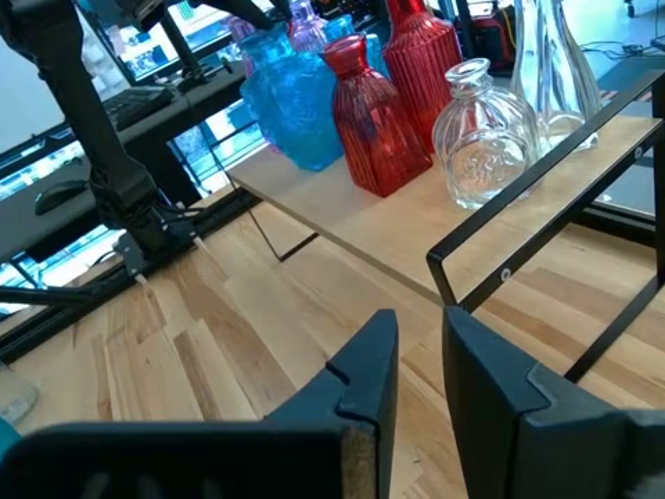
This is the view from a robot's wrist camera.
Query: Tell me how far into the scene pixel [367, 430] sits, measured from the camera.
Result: Roughly 2.1in
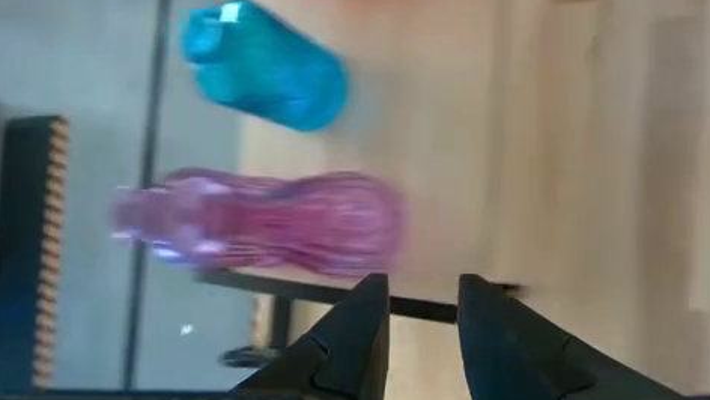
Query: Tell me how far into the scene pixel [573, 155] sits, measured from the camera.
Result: Roughly 15.9in
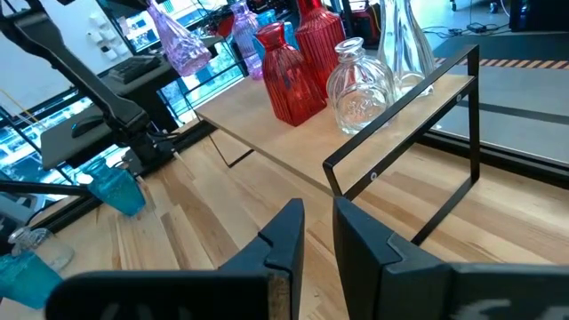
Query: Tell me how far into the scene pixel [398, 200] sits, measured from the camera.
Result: Roughly 15.6in
